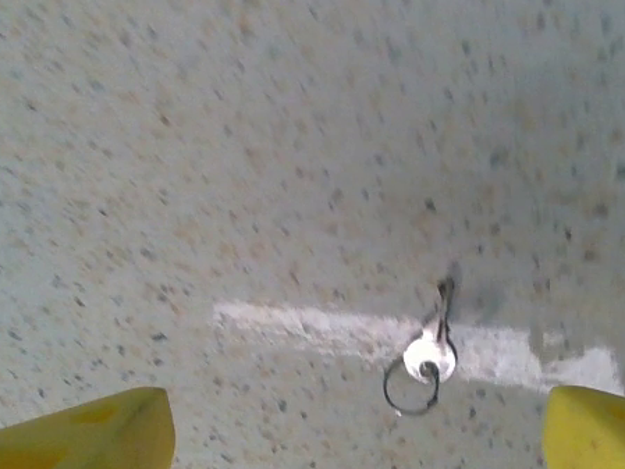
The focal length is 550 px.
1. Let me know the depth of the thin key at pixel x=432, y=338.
15.0cm
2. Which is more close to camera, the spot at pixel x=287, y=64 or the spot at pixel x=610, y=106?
the spot at pixel x=610, y=106
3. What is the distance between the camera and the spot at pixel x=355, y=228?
15.1cm
